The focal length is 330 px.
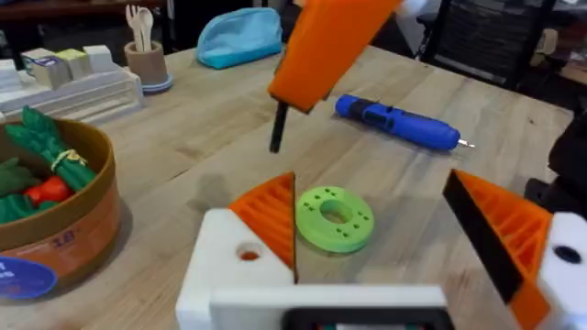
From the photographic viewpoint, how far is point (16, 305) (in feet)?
0.888

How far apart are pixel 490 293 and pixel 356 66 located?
594 millimetres

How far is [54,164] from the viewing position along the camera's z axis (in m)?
0.282

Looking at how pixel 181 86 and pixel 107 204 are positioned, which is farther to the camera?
pixel 181 86

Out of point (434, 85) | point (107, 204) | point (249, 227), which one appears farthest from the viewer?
point (434, 85)

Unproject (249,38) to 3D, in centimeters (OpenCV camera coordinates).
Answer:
(-8.9, -27.8, 71.3)

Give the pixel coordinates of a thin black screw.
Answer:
(277, 130)

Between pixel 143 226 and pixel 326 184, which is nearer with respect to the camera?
pixel 143 226

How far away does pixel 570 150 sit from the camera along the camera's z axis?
338mm

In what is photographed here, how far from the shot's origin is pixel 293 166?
1.513 ft

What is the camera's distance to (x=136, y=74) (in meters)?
0.548

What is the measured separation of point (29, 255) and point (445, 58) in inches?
69.61

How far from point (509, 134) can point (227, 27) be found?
580 mm

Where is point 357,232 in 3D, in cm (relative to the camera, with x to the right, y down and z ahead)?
(7.1, 6.8, 35.6)

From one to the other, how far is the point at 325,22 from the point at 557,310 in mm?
108

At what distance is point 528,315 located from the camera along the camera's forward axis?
0.339ft

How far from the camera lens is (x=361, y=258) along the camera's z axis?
13.89 inches

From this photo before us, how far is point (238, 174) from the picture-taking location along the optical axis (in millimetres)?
434
